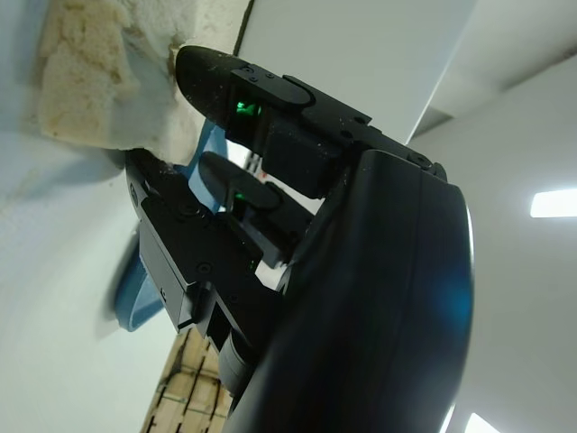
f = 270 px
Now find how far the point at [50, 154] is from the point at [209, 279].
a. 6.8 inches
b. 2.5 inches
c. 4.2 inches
b.
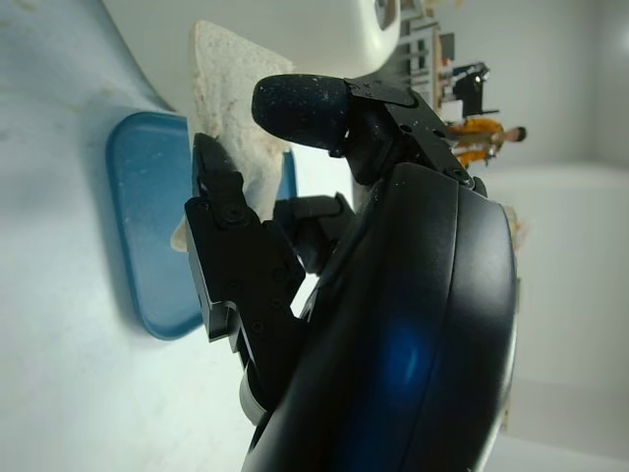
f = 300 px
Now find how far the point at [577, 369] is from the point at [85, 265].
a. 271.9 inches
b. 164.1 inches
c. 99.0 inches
b.
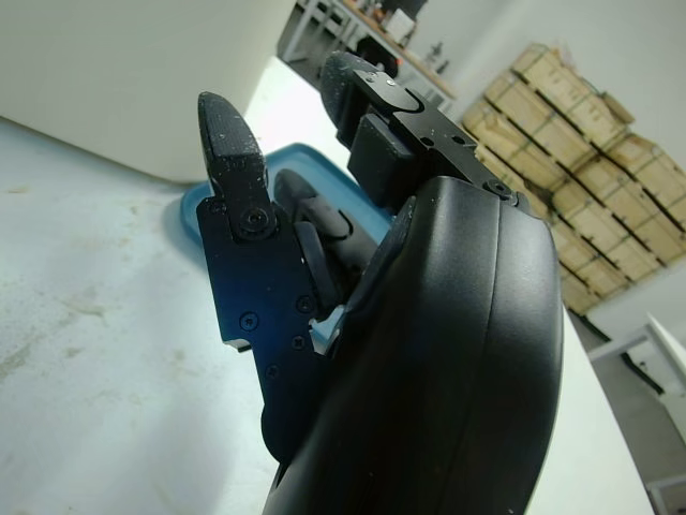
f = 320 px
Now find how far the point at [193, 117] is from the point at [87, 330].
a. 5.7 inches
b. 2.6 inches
a.
